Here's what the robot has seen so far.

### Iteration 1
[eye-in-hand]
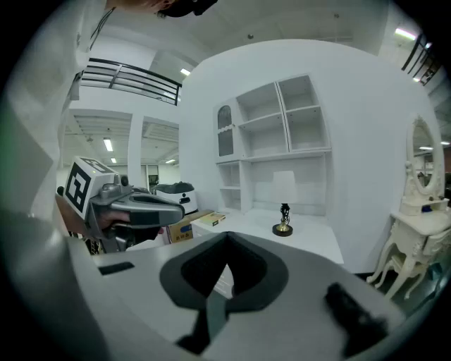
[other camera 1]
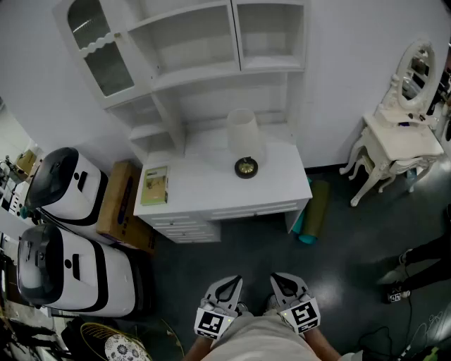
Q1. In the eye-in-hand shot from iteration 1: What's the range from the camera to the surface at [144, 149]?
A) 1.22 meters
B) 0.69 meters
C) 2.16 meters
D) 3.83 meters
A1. D)

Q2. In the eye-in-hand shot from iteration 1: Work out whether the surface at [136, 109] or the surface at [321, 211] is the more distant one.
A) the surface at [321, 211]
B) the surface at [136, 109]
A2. B)


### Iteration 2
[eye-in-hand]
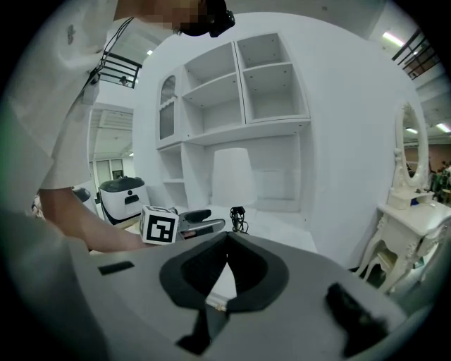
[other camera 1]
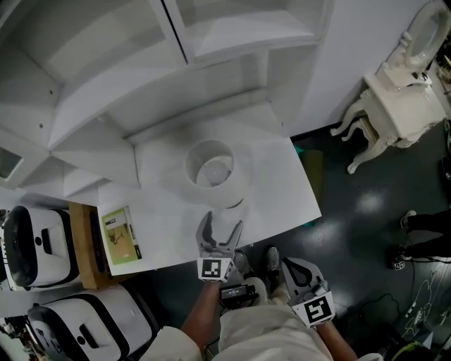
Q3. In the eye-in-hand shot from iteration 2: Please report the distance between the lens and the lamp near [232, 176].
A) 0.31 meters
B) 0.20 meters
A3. A)

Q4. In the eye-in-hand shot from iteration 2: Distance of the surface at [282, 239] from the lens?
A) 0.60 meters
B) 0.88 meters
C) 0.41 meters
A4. C)

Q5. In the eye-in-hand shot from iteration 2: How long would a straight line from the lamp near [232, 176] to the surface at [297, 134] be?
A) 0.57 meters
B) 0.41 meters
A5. A)

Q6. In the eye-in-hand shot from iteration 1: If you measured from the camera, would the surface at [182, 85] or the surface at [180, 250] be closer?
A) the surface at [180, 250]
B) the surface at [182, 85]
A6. A)

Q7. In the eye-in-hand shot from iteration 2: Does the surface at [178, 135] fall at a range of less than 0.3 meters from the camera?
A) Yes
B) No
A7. B)

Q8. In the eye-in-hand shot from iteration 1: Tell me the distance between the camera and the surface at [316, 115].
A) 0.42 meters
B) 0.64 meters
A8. B)

